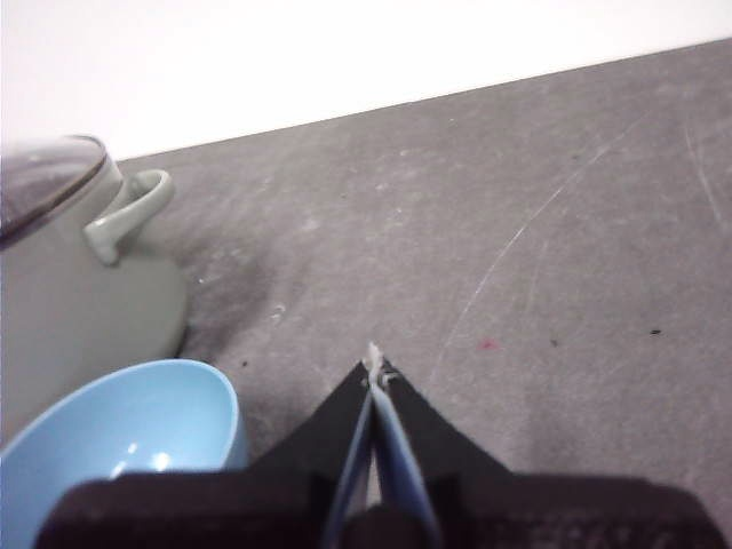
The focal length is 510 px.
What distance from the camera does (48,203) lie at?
26.5cm

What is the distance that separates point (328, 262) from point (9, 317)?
0.230m

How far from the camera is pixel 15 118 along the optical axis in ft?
2.764

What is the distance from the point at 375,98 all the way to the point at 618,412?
611mm

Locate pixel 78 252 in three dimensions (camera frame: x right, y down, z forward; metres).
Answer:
(-0.156, -0.011, 0.273)

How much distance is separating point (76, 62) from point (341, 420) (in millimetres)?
883

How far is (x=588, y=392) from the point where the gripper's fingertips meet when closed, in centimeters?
17.2

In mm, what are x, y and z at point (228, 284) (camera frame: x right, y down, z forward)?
(-125, 10, 439)

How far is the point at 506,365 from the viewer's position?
29.1 cm

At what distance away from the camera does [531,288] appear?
1.118ft

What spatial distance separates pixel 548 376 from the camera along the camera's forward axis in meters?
0.277

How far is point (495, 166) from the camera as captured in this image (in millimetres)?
505

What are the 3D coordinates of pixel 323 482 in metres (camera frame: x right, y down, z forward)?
(-0.007, 0.027, 0.068)

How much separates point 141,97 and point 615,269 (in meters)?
0.744

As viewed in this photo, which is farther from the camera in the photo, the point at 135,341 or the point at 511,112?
the point at 511,112

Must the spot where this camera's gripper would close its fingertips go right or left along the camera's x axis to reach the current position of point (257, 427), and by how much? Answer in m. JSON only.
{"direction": "left", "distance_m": 0.067}

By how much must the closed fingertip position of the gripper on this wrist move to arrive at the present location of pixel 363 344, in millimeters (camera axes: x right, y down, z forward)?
(-8, 21, 200)

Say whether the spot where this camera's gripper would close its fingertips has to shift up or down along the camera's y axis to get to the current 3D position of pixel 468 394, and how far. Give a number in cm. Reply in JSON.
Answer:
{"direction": "down", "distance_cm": 4.0}

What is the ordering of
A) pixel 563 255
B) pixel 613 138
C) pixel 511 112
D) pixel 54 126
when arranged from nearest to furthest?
pixel 563 255 < pixel 613 138 < pixel 511 112 < pixel 54 126

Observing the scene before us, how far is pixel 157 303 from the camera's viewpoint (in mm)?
322

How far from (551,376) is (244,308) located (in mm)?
235

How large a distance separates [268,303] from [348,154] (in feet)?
0.949

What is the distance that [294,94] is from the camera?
0.767 metres

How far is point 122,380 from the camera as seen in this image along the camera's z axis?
0.888ft

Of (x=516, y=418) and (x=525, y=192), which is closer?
(x=516, y=418)

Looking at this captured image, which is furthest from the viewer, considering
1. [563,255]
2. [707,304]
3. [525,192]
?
[525,192]

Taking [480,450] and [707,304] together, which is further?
[707,304]
